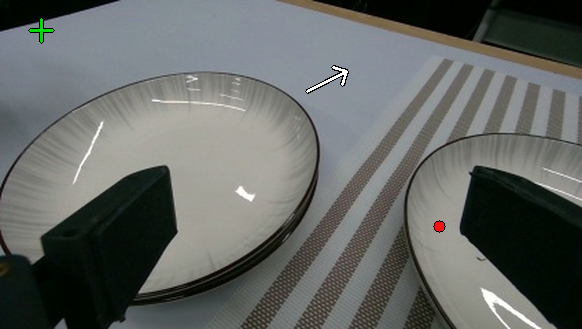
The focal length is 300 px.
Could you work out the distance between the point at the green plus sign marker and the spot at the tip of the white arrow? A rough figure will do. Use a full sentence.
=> Measured in 3D, the distance from the point at the green plus sign marker to the spot at the tip of the white arrow is 16 in.
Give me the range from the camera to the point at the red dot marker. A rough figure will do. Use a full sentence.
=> Relative to the camera, the point at the red dot marker sits at a depth of 7 in.
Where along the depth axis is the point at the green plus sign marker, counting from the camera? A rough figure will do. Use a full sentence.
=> The point at the green plus sign marker sits 15 in from the camera.
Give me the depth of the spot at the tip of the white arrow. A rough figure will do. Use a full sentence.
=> The estimated depth of the spot at the tip of the white arrow from the camera is 13 in.
